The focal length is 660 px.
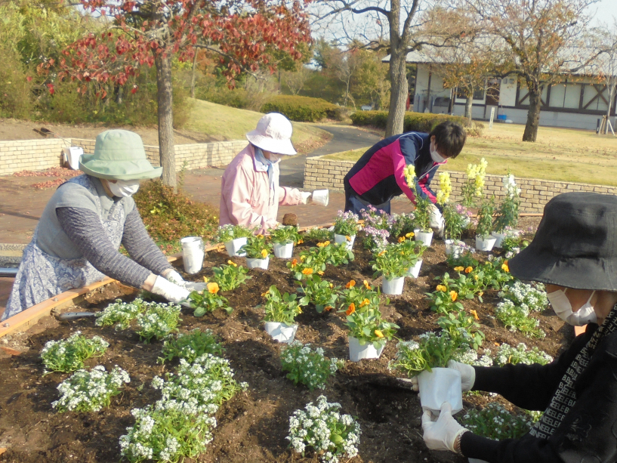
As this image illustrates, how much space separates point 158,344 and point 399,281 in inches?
57.9

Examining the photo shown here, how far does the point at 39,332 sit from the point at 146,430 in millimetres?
1205

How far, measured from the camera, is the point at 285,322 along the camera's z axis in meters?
3.02

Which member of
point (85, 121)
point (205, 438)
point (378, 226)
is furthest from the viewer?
point (85, 121)

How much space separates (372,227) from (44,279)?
7.02 ft

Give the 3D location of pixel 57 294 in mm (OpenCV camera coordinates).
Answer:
(-1230, 312, 3308)

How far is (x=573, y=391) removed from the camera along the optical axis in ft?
5.64

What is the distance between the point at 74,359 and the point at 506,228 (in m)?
3.43

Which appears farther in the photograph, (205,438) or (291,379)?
(291,379)

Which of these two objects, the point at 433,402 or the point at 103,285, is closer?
the point at 433,402

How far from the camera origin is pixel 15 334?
293 cm

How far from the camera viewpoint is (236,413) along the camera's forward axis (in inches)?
93.6

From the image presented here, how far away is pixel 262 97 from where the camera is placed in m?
27.7

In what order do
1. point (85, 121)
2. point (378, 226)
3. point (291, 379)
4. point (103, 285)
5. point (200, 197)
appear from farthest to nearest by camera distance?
point (85, 121) > point (200, 197) > point (378, 226) > point (103, 285) > point (291, 379)

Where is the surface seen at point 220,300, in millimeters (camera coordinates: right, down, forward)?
(-429, 336, 3249)

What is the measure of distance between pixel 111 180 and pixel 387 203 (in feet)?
9.51

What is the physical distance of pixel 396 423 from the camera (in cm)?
239

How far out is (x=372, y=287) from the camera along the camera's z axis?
151 inches

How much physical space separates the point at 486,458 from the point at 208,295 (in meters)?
1.74

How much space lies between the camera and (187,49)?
8499 millimetres

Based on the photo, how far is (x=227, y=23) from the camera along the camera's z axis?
7.66 m

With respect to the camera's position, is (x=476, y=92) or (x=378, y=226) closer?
(x=378, y=226)

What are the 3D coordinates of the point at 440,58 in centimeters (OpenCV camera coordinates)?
(520, -680, 2575)
